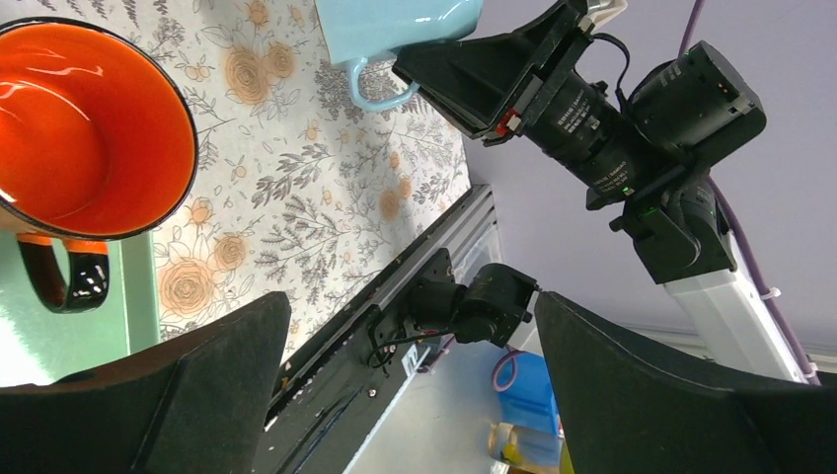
If this photo were mirrored horizontally, on which side of the gripper would the handle located at (79, 296) appear, left or right? right
Would the mug located at (97, 125) survive a crop that discards everything to the left of the gripper? no
